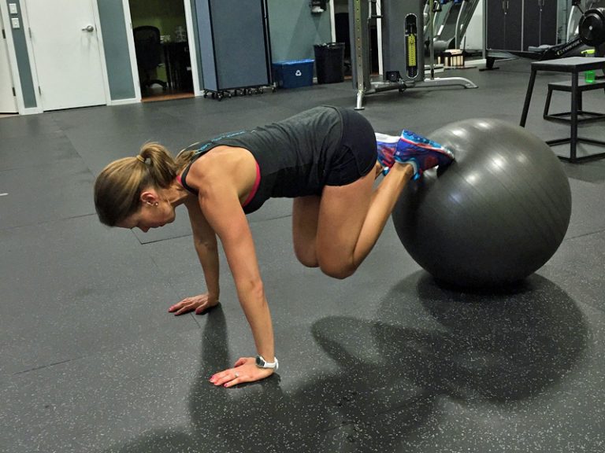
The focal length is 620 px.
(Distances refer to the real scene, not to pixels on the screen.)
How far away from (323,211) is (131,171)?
62cm

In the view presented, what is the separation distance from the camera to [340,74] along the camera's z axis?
9211 mm

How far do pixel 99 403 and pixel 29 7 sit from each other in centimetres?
750

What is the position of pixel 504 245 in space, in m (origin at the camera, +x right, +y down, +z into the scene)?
(0.65, 0.06, 2.00)

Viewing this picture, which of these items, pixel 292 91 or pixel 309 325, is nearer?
pixel 309 325

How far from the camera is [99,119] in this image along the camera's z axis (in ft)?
23.9

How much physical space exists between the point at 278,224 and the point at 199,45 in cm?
601

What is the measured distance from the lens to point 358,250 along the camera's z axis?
2.05 m

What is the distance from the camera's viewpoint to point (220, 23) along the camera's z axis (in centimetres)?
780

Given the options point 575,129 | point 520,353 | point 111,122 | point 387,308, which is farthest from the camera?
point 111,122

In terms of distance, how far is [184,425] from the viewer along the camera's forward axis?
161cm

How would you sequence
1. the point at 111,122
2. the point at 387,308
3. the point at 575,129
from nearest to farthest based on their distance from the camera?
the point at 387,308
the point at 575,129
the point at 111,122

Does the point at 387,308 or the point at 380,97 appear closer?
the point at 387,308

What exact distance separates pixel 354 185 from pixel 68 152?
4201 millimetres

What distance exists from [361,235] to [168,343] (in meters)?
0.73

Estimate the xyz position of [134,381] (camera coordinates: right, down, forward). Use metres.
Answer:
(-0.50, 0.46, 1.84)

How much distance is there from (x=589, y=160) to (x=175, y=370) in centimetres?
309

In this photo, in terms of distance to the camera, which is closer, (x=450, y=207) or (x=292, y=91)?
(x=450, y=207)

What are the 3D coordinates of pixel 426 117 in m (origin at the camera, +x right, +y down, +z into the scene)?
(1.13, -0.99, 5.66)

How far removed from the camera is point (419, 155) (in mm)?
2025

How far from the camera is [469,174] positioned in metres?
2.03

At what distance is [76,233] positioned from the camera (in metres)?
3.26

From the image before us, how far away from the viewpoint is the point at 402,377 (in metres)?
1.74
